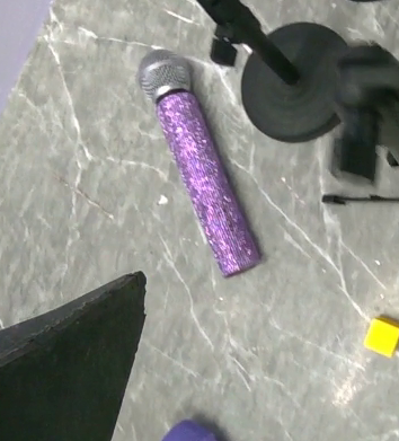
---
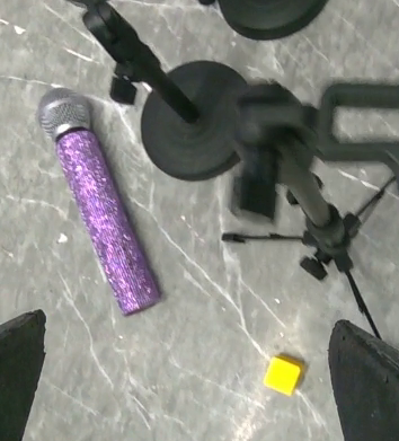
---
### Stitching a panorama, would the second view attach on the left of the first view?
No.

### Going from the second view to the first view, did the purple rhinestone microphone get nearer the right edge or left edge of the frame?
Right edge.

